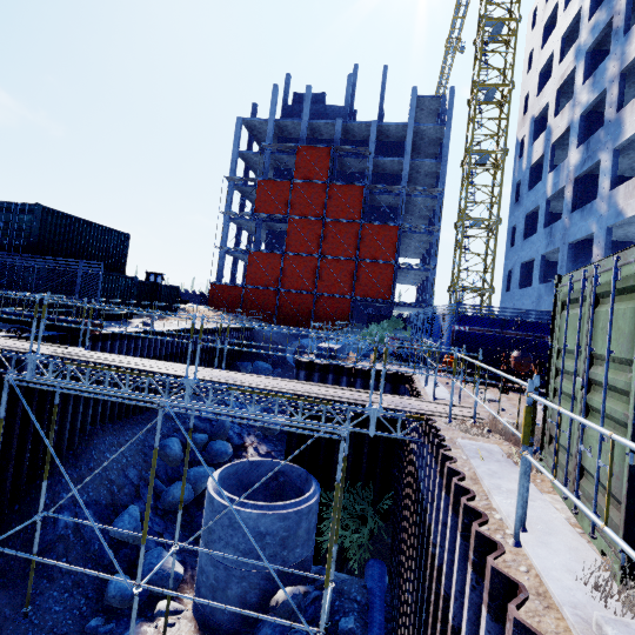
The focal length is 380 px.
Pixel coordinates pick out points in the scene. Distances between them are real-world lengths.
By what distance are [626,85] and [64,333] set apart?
3000 cm

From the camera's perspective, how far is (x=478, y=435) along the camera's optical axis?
21.4 feet

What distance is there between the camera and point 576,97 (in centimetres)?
2290

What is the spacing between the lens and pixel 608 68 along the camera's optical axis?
19483 millimetres

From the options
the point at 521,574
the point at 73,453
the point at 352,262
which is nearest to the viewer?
the point at 521,574

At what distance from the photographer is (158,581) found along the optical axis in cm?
1184

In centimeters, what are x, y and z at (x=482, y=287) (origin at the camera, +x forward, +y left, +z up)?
(2659, -1180, 223)

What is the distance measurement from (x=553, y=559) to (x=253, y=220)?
42742 millimetres

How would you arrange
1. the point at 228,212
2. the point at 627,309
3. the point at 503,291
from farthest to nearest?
the point at 228,212 > the point at 503,291 > the point at 627,309

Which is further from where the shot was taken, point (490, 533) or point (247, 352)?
point (247, 352)

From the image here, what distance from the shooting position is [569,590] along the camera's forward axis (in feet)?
8.91

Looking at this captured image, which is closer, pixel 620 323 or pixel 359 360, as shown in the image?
pixel 620 323

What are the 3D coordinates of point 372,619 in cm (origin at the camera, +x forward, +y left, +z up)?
(975, -137, -745)

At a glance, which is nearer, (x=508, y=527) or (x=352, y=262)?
(x=508, y=527)

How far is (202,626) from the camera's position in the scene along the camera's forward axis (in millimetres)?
10659

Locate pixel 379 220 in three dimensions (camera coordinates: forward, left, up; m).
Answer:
(44.71, -7.48, 11.85)

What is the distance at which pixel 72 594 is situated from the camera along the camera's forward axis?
1143cm

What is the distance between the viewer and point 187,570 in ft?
42.2

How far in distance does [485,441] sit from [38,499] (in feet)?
46.0

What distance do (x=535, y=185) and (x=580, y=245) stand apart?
1042 cm

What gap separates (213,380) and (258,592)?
6.16 m

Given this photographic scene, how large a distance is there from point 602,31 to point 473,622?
29830mm

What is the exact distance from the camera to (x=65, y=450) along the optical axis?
13960mm
